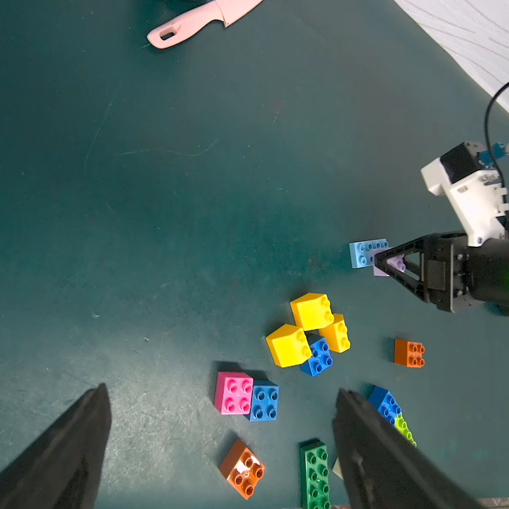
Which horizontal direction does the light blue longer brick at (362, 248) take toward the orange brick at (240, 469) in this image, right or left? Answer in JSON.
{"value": "left"}
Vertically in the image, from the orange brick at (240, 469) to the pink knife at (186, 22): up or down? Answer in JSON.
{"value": "up"}
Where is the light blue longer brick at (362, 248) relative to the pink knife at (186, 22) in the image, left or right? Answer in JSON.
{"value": "right"}
